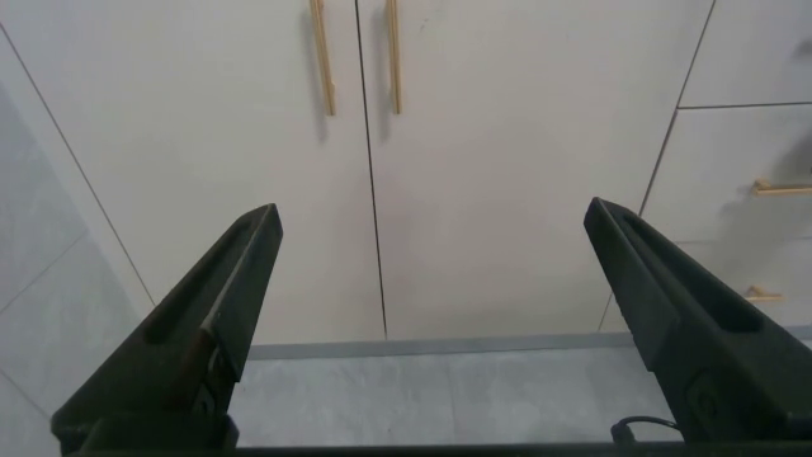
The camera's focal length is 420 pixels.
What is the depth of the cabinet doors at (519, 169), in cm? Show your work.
Actual span ≈ 39.0 cm
Edge pixels: (376, 169), (651, 169)
Span in the image = 651 - 376 = 275 px
Distance from the camera = focal length × actual span / span in the image = 420 × 39.0 / 275 = 59.6 cm
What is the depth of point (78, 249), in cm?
61.2
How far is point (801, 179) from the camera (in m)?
0.59
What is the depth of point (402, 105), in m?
0.52
